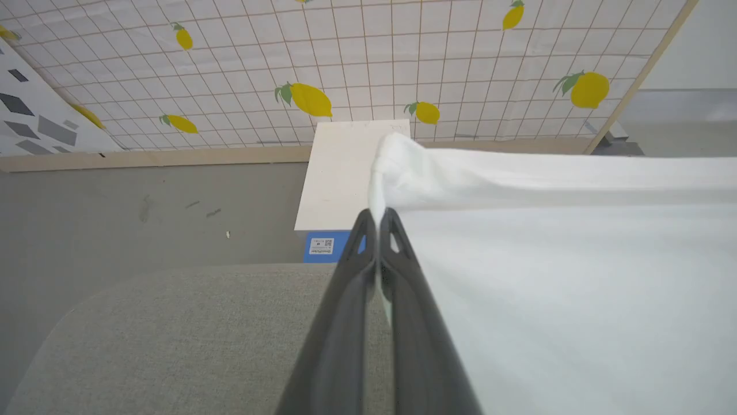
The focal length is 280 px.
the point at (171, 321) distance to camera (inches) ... 9.1
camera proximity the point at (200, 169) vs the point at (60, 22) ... point at (60, 22)
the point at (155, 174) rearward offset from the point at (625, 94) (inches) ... 10.6
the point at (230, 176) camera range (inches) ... 32.1
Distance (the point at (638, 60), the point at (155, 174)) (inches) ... 48.5
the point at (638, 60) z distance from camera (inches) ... 20.4
